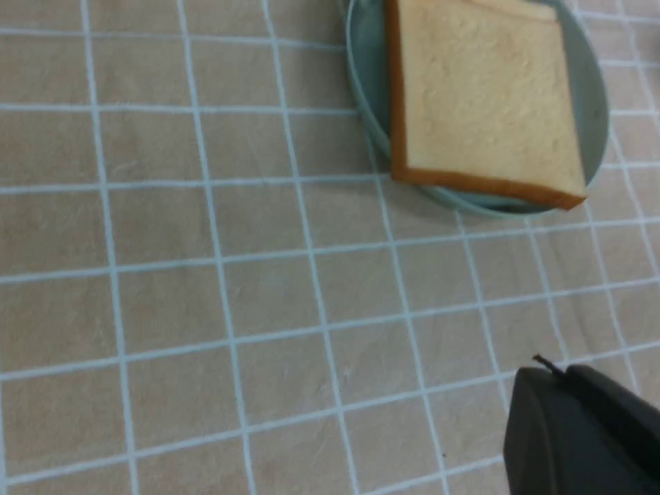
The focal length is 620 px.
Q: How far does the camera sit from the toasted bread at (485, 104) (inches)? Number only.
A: 13.7
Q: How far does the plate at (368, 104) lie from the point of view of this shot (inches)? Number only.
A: 13.3
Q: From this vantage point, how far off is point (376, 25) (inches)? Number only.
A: 13.8
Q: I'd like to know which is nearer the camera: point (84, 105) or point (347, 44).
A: point (84, 105)
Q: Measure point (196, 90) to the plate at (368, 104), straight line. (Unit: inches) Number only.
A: 3.6
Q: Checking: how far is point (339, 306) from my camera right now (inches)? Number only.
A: 12.5
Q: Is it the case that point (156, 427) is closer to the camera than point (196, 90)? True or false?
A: true
